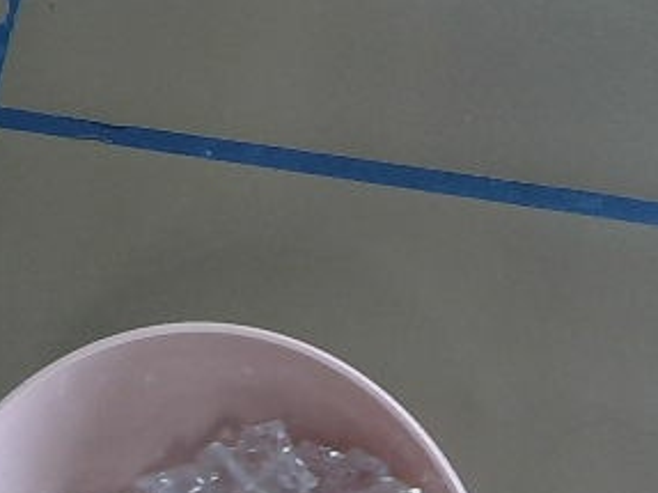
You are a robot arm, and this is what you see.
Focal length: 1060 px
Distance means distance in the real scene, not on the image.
how far between point [216, 141] and point [636, 404]
Roughly is fine.
21 centimetres
How far does the camera sit from point [636, 404]? Roughly is fine.
43 centimetres
how far away is point [5, 177] from the camera in this shot
Roughly is fine.
49 centimetres
So is point [154, 79] further from the camera than 94 centimetres, would you say? Answer yes or no.
No
For this image, determine the depth of point [5, 349]. Roughly is fine.
48 centimetres
Let me know the depth of point [241, 409]. Roughly is fine.
42 centimetres
does the camera sit more than 67 centimetres from point [542, 191]
Answer yes or no.
No
